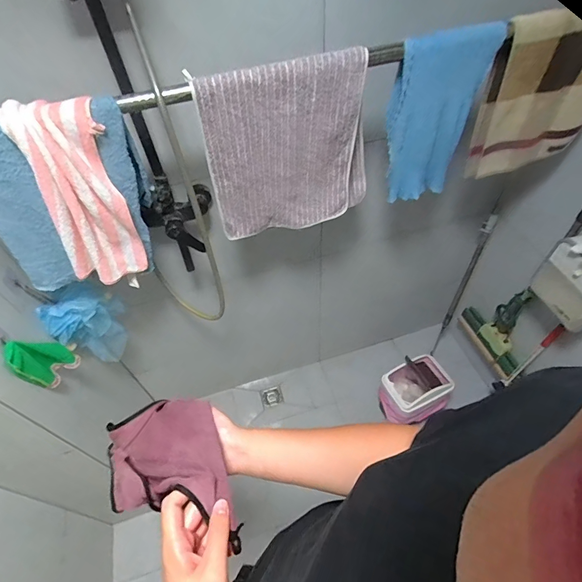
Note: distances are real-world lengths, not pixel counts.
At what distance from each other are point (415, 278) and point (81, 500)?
138.9 centimetres

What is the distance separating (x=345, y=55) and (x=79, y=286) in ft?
2.616

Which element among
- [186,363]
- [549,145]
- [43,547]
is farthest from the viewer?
[186,363]

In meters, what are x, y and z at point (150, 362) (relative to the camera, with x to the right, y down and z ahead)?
(-0.558, 0.284, 1.479)

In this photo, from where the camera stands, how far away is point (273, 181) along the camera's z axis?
804 millimetres

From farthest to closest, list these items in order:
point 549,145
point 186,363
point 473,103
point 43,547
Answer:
point 186,363
point 43,547
point 549,145
point 473,103

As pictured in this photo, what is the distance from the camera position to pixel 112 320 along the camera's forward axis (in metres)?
1.005

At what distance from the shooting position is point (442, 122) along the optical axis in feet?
2.603

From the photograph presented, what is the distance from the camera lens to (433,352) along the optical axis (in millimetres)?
1743

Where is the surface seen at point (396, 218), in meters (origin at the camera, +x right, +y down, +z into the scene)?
(0.352, -0.241, 1.246)

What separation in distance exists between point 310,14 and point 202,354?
1221mm

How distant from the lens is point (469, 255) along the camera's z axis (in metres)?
1.385

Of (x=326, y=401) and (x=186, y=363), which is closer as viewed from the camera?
(x=186, y=363)

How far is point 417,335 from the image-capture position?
1.728m

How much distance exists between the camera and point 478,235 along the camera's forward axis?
129.6 cm

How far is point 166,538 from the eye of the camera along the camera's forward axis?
37.2 centimetres

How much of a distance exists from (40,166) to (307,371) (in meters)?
1.398

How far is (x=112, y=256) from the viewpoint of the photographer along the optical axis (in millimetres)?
800

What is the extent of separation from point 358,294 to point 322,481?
1.140m

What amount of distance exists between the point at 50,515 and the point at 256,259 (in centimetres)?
107.1

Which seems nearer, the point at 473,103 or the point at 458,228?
the point at 473,103

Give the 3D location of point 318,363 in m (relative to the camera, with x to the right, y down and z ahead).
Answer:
(0.132, 0.353, 1.811)
